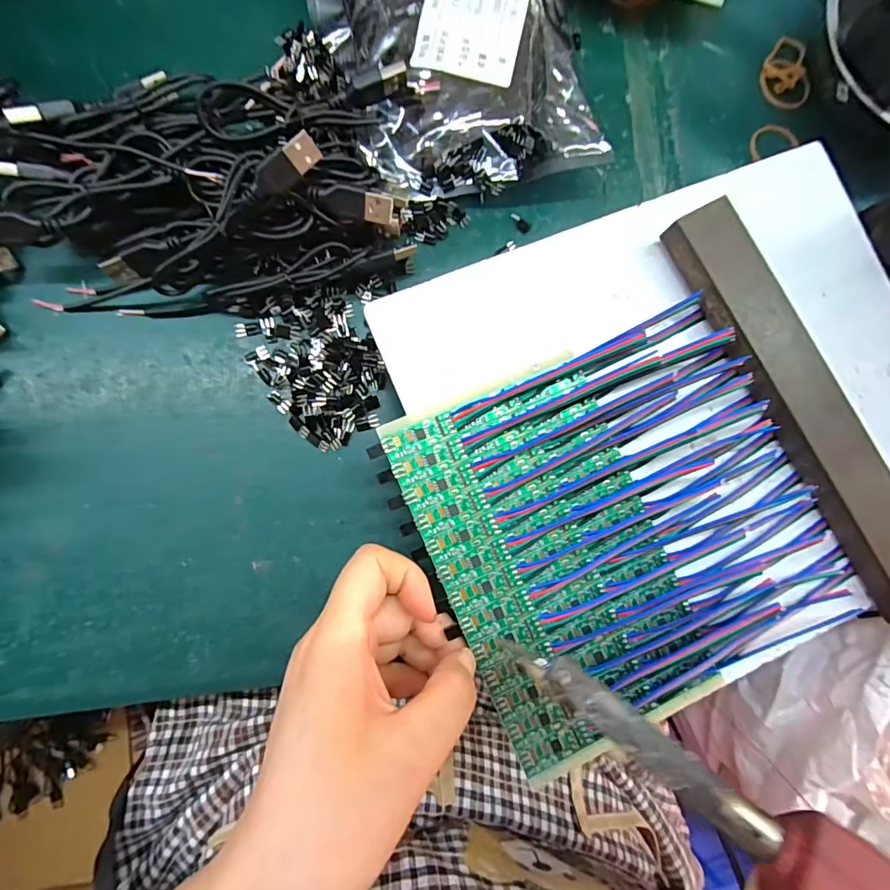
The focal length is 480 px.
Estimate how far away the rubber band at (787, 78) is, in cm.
28.4
